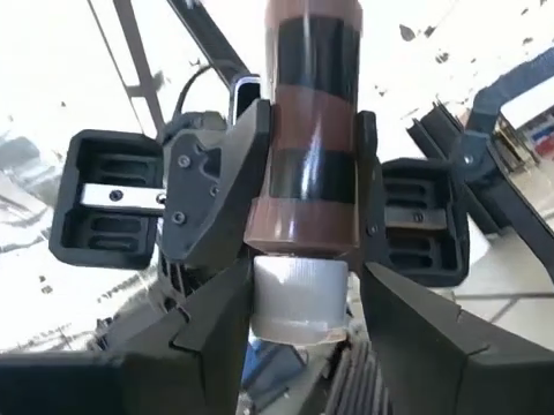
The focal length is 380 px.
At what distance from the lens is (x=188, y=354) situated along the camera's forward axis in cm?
5.7

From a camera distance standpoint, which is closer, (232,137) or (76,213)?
(232,137)

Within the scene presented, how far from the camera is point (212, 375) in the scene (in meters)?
0.065

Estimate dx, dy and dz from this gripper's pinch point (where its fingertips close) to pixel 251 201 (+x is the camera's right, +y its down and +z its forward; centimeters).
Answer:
(-1.7, -2.2, 0.2)

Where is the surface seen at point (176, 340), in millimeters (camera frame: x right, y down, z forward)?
(-17, 22, 62)

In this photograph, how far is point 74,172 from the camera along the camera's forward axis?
16.2 cm

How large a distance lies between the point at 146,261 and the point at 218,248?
0.050 m

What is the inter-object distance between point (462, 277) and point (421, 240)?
2.5 cm

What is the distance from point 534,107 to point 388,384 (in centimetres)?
661.4

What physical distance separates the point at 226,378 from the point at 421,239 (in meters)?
0.140

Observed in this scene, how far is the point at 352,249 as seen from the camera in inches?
3.82

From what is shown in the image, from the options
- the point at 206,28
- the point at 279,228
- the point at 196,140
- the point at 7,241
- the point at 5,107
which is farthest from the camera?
the point at 7,241

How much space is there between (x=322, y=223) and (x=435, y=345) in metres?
0.037

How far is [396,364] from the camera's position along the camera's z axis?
0.083m

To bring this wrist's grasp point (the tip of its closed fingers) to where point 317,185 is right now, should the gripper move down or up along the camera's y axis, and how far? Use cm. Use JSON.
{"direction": "up", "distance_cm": 2.6}

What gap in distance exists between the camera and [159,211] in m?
0.165

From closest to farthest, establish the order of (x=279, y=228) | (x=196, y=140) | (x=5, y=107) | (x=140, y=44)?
(x=279, y=228) < (x=196, y=140) < (x=140, y=44) < (x=5, y=107)

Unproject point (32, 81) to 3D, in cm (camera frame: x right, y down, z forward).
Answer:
(-163.5, -84.6, 247.1)

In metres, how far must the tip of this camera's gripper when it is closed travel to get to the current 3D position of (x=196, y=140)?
0.082

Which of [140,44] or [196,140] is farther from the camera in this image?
[140,44]

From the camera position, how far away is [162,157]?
0.581ft

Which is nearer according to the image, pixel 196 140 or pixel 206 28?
pixel 196 140

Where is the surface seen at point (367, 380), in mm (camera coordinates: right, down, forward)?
(199, 382, 816)

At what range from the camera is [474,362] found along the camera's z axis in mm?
56

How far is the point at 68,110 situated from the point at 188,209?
3.213m

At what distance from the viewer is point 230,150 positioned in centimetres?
11.3

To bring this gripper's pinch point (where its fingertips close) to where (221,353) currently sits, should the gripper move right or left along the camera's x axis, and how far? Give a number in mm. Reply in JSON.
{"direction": "left", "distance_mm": 20}
